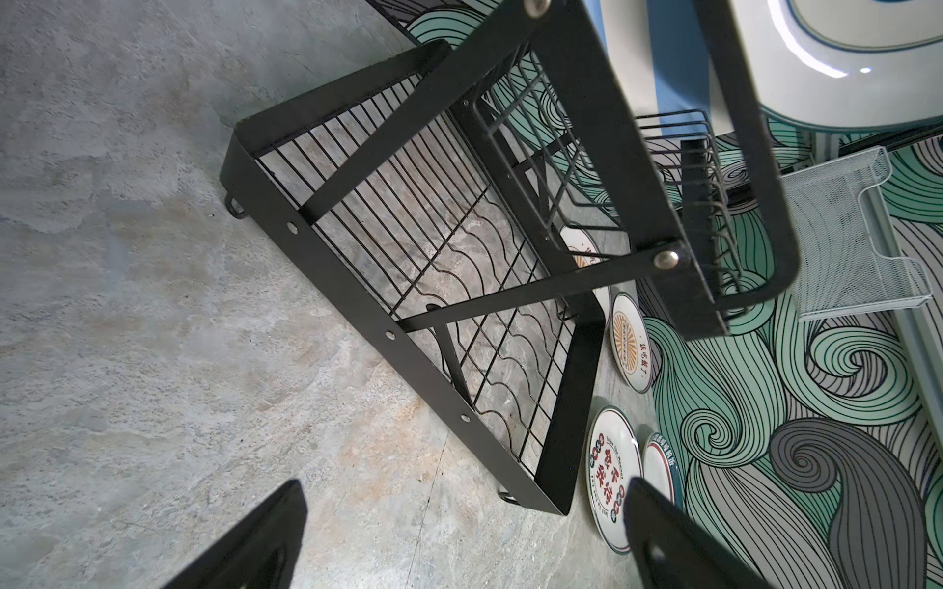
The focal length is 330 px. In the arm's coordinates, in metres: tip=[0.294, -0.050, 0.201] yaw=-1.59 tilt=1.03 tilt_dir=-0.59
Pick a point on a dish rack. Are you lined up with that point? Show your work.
Dish rack: at (414, 178)
Going straight down, the gripper lands at: (274, 456)
Gap right in the picture ≈ 0.094 m
Gap up in the picture ≈ 0.261 m
Picture right, in the arm's axes = (cos(yaw), sin(yaw)) = (cos(-1.59), sin(-1.59)) = (-0.019, -1.000)
Picture up, in the arm's axes = (-sin(yaw), cos(yaw)) = (1.000, -0.019)
Move = gap right · picture right + gap up · picture up = 0.094 · (-0.019, -1.000) + 0.261 · (1.000, -0.019) = (0.259, -0.099) m
Target = tip + move = (0.294, -0.050) + (0.259, -0.099) = (0.553, -0.149) m
Length of the move = √(0.259² + (-0.099)²) = 0.277 m
Lined up (within 0.02 m)? 0.277 ≥ 0.02, so no
